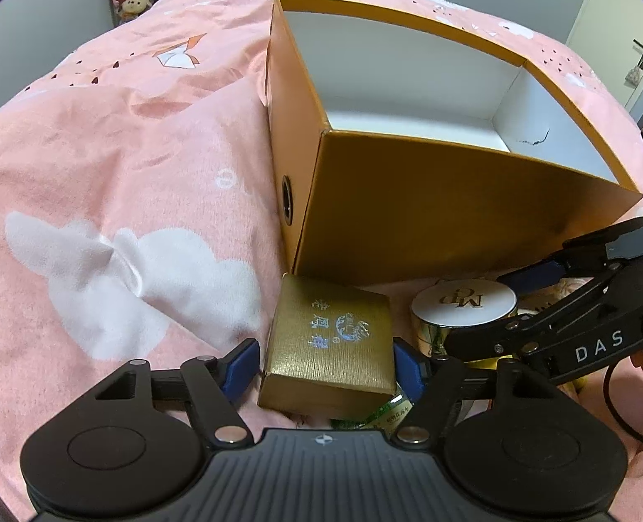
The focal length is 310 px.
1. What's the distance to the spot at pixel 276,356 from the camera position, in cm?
11.6 cm
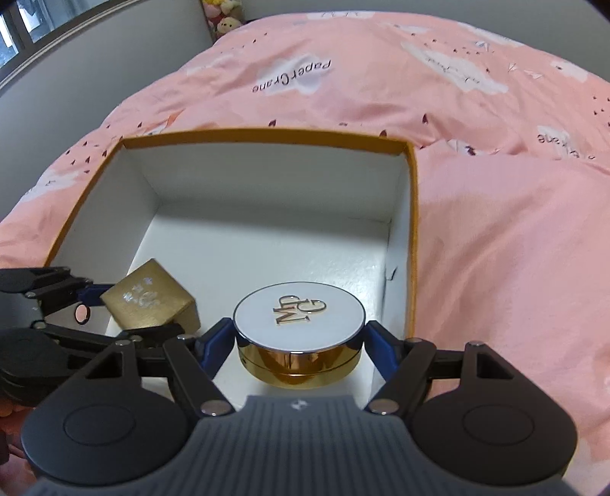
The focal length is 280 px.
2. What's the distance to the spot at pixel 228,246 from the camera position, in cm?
30.9 cm
